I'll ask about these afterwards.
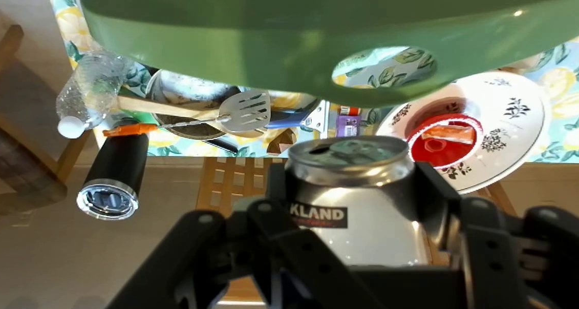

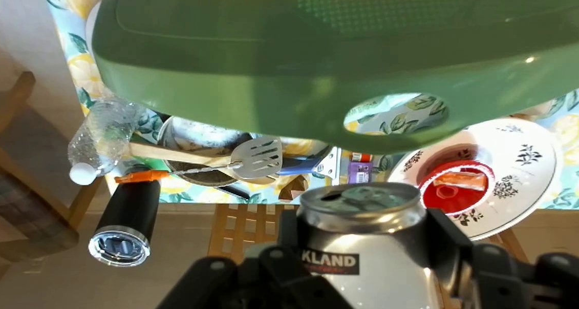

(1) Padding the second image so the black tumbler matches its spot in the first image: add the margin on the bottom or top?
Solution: Bottom
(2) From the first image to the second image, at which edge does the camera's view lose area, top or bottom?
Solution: Bottom
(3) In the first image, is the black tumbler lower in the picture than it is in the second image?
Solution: No
